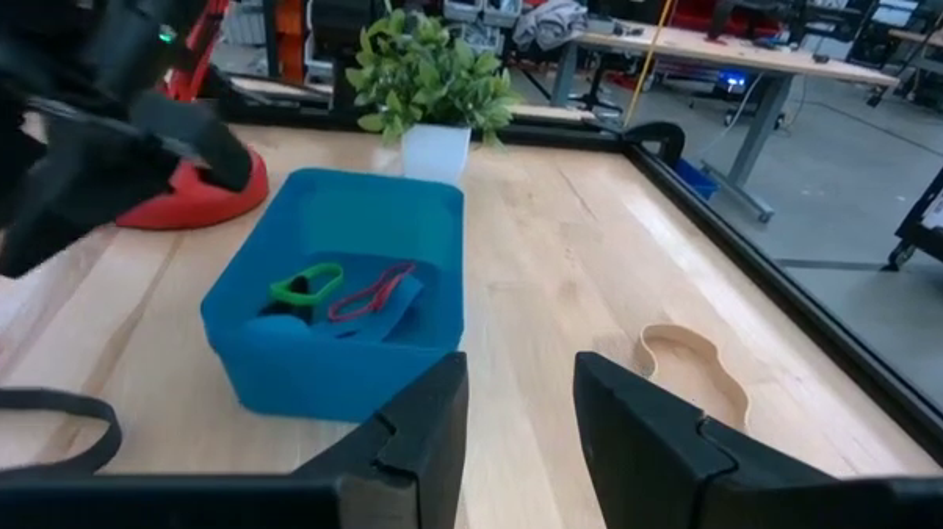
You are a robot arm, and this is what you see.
[request] Still short of the bin at <354, 373> after the jaws advance 2 in straight ahead? (Y/N)
[reply] Y
[request] Compute the x-y correction (end-effector frame, no approach) needed to point the gripper at the bin at <354, 373>. Answer in inches.
[reply] left 2.7 in; down 2.9 in
